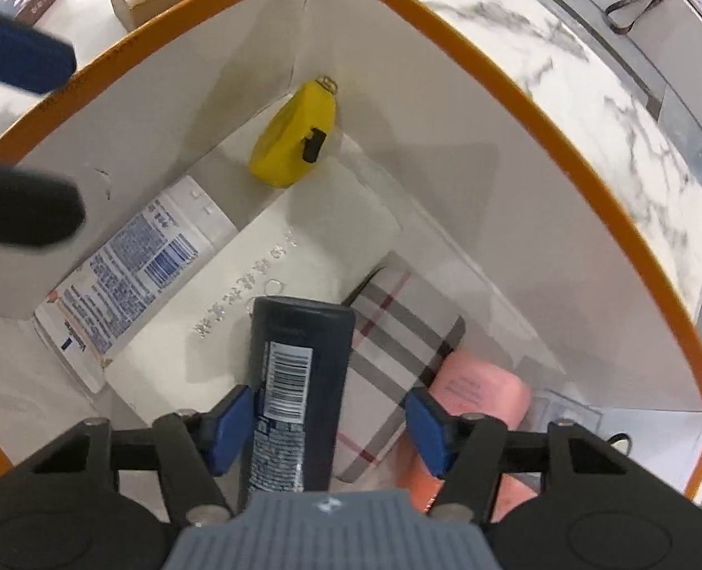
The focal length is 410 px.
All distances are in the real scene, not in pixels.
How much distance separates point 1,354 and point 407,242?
246mm

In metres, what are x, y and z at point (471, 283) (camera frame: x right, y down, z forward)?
(0.071, -0.001, 0.239)

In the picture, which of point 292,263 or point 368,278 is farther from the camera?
point 368,278

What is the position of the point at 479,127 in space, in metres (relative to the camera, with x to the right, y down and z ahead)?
(0.055, -0.067, 0.163)

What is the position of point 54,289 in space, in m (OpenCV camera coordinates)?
(-0.146, 0.001, 0.168)

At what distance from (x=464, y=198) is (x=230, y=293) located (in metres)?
0.12

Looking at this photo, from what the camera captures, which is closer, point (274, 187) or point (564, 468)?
point (564, 468)

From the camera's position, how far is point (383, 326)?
0.20 m

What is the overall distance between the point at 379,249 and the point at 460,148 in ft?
0.21

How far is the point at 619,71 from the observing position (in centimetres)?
96.3

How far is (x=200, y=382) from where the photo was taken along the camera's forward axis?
17.1 centimetres

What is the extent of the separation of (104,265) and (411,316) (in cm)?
15.4

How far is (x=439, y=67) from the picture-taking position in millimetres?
152

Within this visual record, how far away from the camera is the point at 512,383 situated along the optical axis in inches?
7.02

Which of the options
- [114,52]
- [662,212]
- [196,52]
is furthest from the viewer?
[662,212]

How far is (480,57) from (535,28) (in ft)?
0.90

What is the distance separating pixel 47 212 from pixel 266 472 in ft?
0.41

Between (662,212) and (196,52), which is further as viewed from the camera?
(662,212)

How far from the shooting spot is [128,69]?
0.379ft

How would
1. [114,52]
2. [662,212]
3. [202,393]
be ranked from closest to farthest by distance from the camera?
[114,52], [202,393], [662,212]

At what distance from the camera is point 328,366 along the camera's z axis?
0.15m

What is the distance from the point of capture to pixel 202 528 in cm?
4.7

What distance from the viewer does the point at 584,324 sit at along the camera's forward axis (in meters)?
0.20
